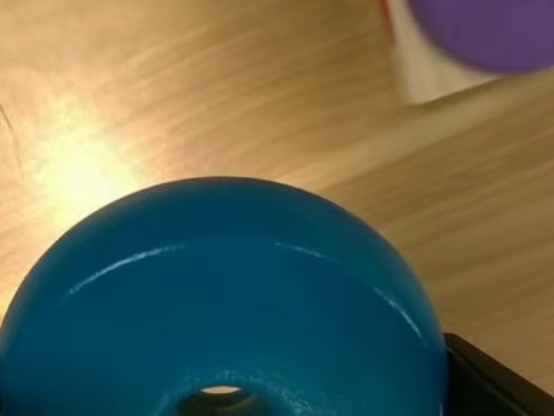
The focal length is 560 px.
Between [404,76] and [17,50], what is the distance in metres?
0.150

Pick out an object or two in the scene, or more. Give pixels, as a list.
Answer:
- dark blue ring (222, 233)

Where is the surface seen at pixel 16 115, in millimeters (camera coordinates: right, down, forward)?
(-106, -38, 216)

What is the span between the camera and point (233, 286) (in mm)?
72

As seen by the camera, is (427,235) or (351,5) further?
(427,235)

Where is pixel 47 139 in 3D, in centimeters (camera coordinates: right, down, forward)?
(-9.5, -2.8, 22.1)

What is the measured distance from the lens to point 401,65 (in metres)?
0.215

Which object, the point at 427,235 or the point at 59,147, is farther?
the point at 427,235

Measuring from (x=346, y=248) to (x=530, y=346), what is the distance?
249mm

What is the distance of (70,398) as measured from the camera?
0.243ft

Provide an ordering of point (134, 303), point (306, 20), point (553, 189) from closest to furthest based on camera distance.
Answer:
point (134, 303) < point (306, 20) < point (553, 189)

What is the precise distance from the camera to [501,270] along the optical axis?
27.2cm

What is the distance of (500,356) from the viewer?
11.40 inches

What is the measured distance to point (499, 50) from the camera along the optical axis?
192 mm

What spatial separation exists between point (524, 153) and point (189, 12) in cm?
15.4

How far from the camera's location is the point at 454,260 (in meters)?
0.266

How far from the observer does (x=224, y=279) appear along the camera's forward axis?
7.2 centimetres

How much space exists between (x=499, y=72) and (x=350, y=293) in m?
0.150
